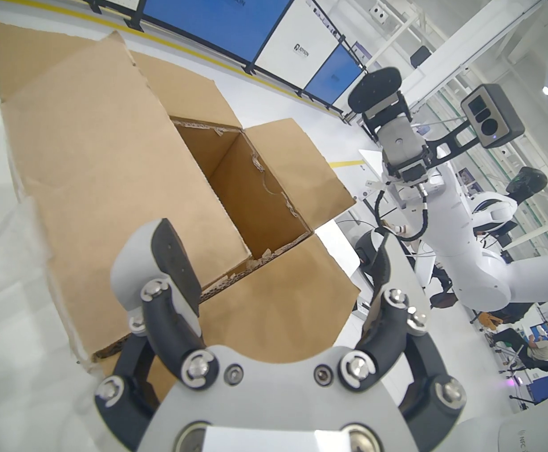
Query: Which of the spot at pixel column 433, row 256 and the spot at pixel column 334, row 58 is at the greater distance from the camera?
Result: spot at pixel column 334, row 58
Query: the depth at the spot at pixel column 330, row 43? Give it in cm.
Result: 308.7
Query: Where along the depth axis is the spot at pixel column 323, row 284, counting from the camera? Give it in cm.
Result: 29.0
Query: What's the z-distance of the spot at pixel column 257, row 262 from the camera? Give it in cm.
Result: 26.2
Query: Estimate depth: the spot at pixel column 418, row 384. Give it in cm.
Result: 6.7
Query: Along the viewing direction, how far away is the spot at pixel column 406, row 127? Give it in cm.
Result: 24.8
